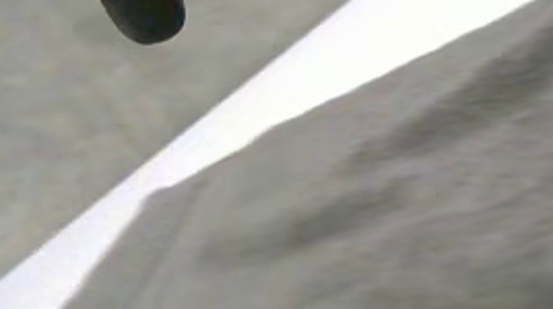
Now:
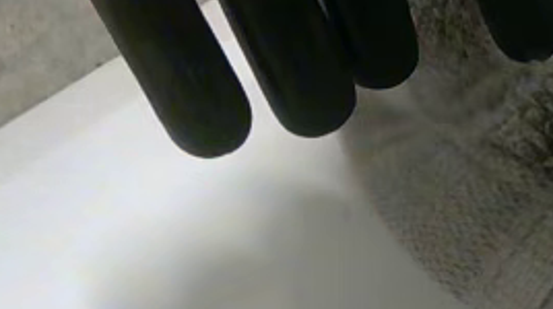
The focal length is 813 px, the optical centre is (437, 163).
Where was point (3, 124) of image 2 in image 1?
out of view
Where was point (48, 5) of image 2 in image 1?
out of view
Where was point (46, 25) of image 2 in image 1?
out of view
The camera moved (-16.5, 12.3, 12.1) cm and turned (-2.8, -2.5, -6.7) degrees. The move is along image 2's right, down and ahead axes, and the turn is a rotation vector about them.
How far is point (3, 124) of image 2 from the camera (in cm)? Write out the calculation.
In image 1: out of view, so can't triangulate
Depth ≈ 47.3 cm
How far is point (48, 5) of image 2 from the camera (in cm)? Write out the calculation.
In image 1: out of view, so can't triangulate
Depth ≈ 47.7 cm
